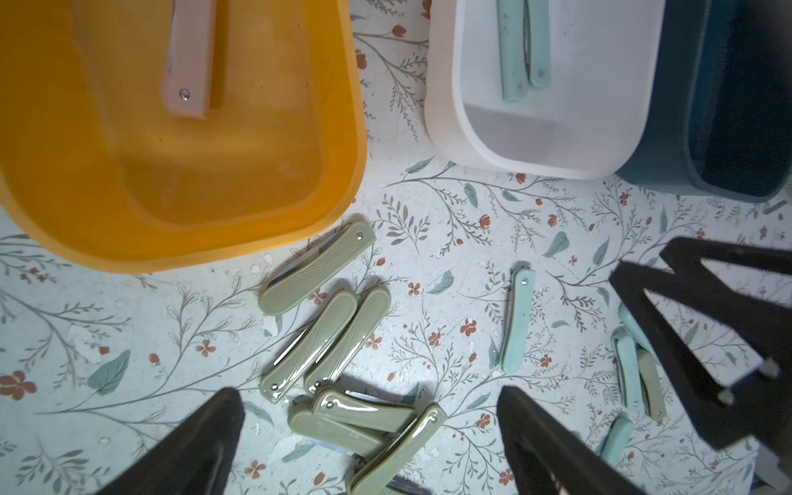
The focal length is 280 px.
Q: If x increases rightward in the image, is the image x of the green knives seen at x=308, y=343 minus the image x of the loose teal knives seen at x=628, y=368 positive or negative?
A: negative
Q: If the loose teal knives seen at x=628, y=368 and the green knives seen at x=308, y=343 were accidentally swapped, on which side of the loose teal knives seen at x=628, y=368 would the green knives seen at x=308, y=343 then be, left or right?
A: right
